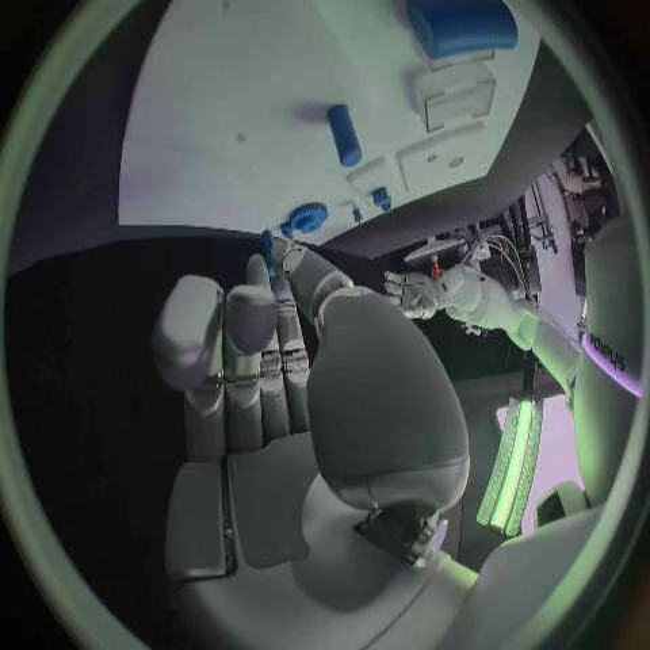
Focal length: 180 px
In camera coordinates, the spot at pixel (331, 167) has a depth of 17.2 cm.
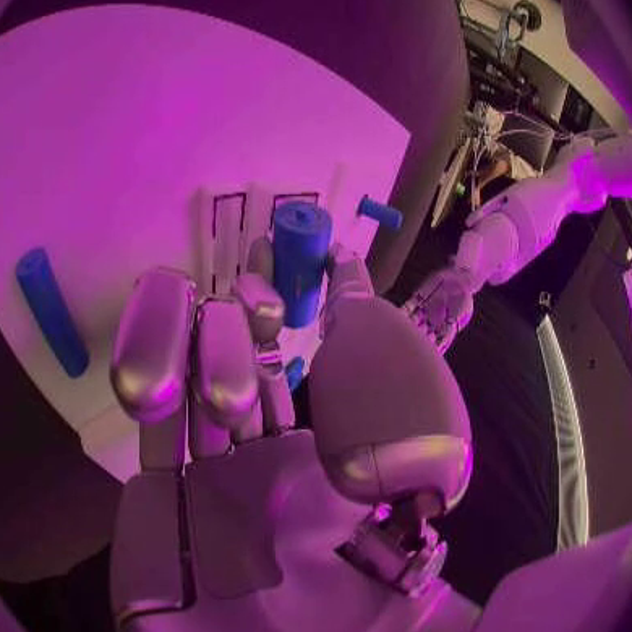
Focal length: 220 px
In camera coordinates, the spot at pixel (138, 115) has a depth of 5.2 cm.
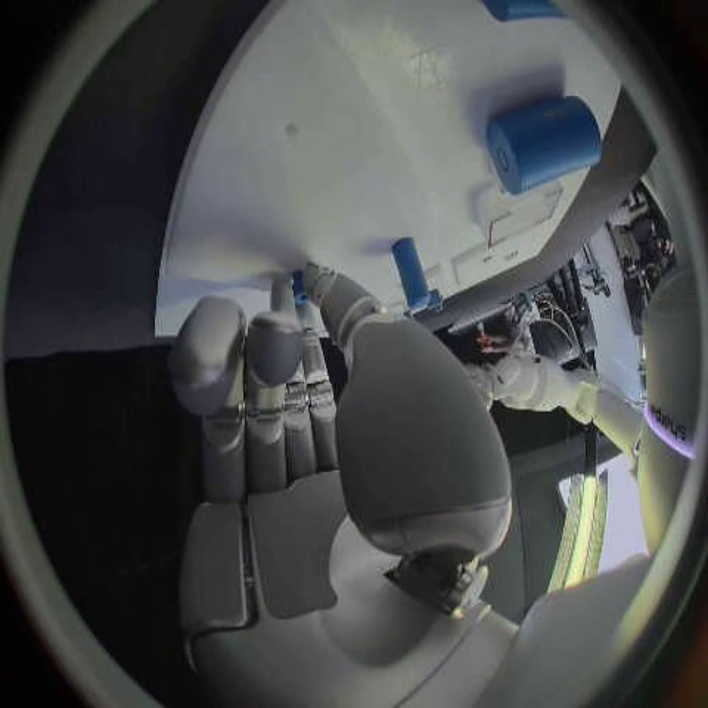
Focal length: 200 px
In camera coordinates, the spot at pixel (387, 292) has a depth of 22.4 cm.
